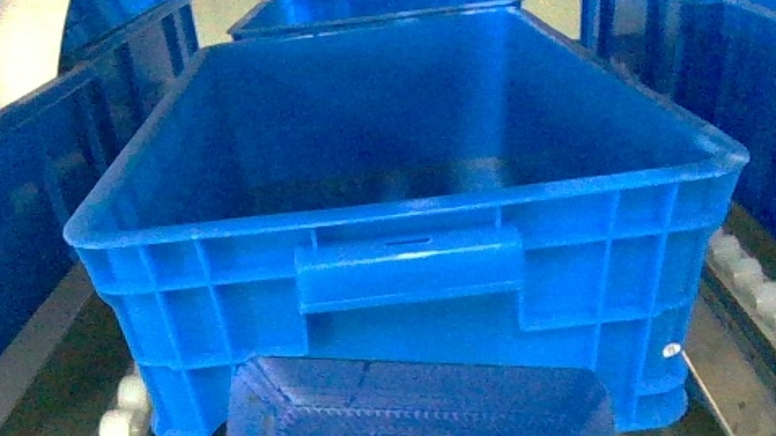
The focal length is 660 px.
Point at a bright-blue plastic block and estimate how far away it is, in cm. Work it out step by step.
Pixel: (461, 209)
Edge pixels: (84, 260), (727, 206)
Size in pixels = sqrt((727 - 84)^2 + (260 - 206)^2) = 645 px
Actual size ≈ 29.5 cm
Depth = focal length * actual size / size in pixels = 660 * 29.5 / 645 = 30.2 cm
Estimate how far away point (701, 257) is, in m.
0.316
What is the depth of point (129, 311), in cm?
32.1
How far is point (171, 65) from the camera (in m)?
0.966
